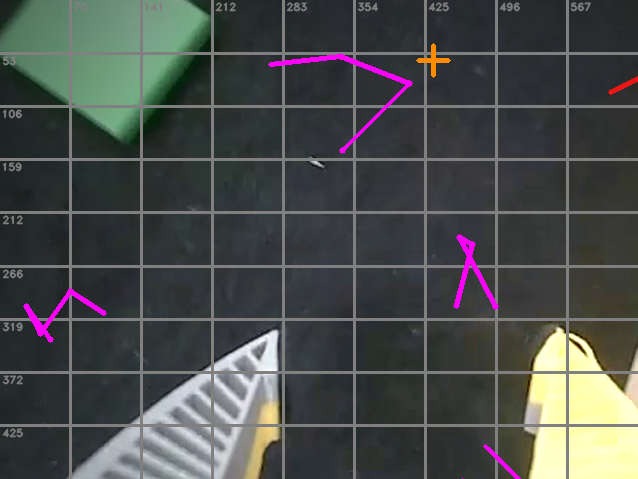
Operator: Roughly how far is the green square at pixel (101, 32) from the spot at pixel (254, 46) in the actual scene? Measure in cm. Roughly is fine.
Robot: roughly 4 centimeters
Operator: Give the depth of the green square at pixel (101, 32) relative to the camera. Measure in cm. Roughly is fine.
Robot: roughly 16 centimeters
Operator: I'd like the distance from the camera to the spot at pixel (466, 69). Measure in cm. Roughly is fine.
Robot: roughly 17 centimeters
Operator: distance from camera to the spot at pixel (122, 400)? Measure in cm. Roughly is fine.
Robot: roughly 16 centimeters
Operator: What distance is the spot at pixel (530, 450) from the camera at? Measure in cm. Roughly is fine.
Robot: roughly 16 centimeters
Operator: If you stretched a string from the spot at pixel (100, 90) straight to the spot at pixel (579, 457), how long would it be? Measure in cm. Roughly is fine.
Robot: roughly 13 centimeters
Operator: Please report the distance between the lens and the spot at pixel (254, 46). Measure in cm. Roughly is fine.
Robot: roughly 17 centimeters
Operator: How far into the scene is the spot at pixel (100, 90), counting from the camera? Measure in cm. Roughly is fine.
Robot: roughly 15 centimeters
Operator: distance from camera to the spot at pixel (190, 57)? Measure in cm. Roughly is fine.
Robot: roughly 16 centimeters
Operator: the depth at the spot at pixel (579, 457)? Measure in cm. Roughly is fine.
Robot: roughly 10 centimeters
